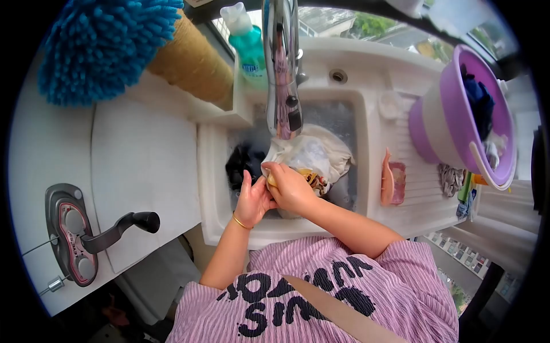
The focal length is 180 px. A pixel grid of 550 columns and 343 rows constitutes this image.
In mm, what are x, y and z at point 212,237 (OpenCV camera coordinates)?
(-211, 215, 518)

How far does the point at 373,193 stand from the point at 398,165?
11.6 cm

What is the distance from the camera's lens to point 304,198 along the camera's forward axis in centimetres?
37.7

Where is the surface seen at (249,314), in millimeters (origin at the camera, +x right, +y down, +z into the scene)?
(-38, 197, 181)

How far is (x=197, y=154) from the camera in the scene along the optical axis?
494mm

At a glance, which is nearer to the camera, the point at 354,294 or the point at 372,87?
the point at 354,294

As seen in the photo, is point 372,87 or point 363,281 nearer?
point 363,281

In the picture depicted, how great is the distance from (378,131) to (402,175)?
0.501ft

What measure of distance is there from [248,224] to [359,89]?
49.5 cm

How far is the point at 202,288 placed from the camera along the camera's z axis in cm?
30.1

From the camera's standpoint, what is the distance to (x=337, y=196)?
0.520m

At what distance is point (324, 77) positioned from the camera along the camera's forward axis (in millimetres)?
465

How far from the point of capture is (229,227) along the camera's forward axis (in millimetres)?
387

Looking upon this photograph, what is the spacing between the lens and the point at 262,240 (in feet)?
1.626

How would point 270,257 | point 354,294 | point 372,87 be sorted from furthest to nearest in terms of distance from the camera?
point 372,87, point 270,257, point 354,294

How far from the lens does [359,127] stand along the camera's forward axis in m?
0.488

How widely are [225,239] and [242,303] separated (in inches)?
7.46

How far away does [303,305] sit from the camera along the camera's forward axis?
177 mm

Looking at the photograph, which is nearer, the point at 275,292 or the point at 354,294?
the point at 354,294

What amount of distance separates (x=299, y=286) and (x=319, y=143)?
39.3 centimetres

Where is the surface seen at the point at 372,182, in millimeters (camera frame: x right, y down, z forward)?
(273, 32, 456)

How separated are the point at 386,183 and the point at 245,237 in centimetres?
40.4

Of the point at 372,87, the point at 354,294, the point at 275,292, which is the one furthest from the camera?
the point at 372,87
